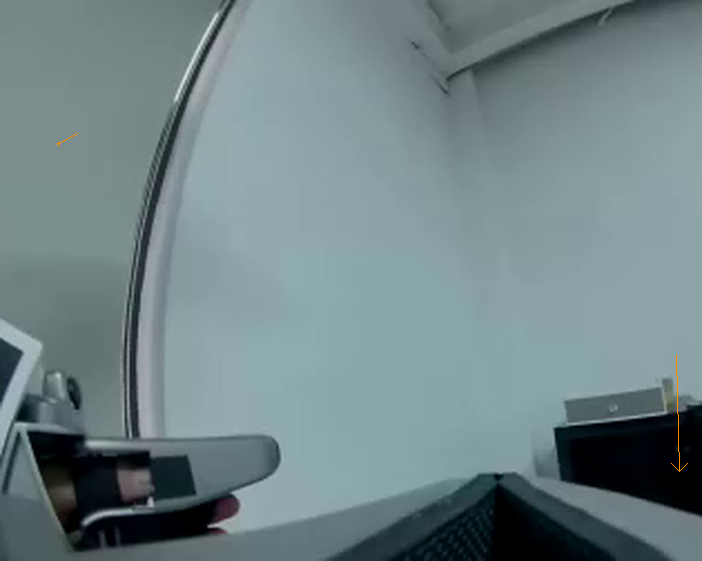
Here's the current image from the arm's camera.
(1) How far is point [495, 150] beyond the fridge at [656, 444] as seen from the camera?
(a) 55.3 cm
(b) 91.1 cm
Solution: (b)
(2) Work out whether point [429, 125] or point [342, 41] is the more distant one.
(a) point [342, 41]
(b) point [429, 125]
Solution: (b)
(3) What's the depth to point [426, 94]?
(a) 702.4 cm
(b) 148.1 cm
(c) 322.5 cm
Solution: (b)
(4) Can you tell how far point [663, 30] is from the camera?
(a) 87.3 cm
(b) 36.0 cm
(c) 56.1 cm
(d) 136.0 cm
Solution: (a)
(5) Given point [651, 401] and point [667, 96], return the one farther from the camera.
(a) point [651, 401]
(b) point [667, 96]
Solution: (b)
